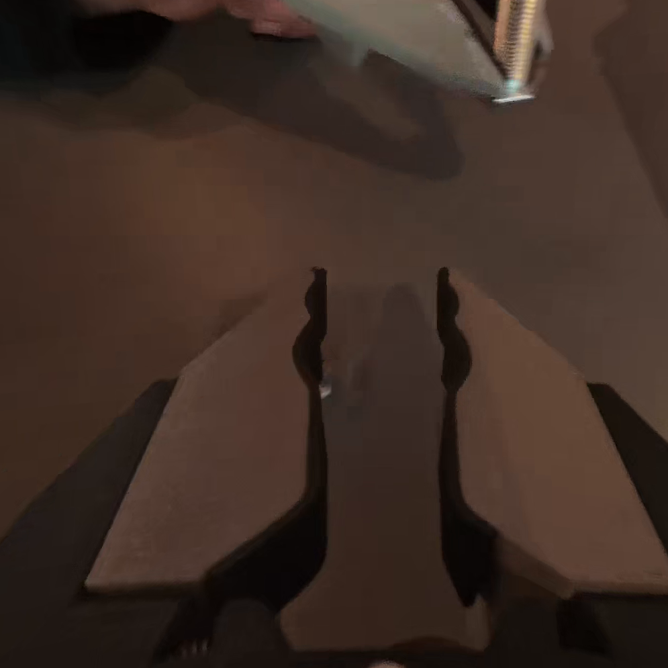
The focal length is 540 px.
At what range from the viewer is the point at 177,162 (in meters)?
0.253

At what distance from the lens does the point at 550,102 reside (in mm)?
210

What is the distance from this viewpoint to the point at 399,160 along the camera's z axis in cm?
22.3

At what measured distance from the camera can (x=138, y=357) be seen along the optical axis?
0.776 ft

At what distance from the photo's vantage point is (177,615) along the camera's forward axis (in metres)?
0.062

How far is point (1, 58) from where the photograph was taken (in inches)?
10.62

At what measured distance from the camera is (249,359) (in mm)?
101

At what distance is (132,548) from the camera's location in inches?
2.76

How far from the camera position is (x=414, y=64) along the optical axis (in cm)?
13.9
